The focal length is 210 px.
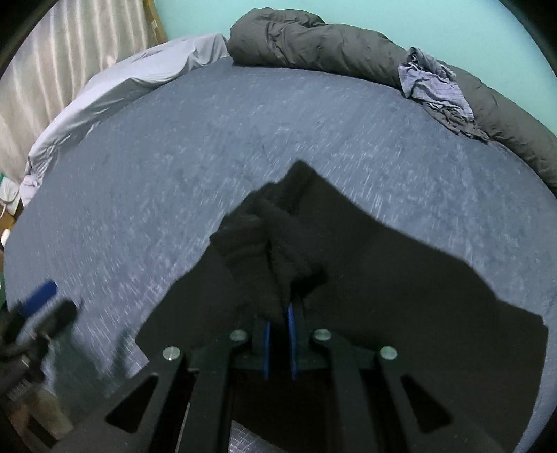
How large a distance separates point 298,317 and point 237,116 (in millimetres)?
383

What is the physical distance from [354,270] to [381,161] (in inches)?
7.64

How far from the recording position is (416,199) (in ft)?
0.760

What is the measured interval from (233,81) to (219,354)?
2.220 ft

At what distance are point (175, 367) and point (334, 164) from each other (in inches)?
10.82

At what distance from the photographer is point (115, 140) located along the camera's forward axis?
14.09 inches

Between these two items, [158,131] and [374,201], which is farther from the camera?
[158,131]

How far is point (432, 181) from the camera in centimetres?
25.1

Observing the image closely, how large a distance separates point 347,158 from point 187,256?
0.789ft

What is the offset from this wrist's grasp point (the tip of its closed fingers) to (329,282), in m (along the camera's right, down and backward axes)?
(0.037, -0.003, -0.029)

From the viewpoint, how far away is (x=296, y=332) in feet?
0.273

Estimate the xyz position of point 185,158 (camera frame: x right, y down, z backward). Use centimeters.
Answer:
(-14.4, -12.3, -28.8)

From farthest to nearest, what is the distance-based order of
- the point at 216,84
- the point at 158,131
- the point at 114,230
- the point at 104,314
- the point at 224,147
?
the point at 216,84 → the point at 158,131 → the point at 224,147 → the point at 114,230 → the point at 104,314

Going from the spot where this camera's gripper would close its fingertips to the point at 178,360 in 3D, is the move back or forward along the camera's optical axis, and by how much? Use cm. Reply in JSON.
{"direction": "back", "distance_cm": 6.8}

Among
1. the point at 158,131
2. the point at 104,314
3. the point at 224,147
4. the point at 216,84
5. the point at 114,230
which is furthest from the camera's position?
the point at 216,84

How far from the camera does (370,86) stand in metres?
0.447

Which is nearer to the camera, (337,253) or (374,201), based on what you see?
(337,253)

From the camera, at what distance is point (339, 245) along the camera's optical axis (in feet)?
0.582

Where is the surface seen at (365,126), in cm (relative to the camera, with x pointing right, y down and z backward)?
(15.4, -20.2, -32.3)

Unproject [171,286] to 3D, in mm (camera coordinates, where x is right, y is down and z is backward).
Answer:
(-100, 44, -178)

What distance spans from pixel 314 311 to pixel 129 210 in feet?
0.850

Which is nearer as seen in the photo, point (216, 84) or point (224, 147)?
point (224, 147)

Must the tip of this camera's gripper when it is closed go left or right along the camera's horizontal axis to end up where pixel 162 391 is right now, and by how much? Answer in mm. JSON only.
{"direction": "left", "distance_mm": 37}

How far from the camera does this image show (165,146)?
312mm

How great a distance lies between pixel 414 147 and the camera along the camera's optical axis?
29.3 cm

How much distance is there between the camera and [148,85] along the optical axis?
1.714ft

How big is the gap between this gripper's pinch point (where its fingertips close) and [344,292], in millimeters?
54
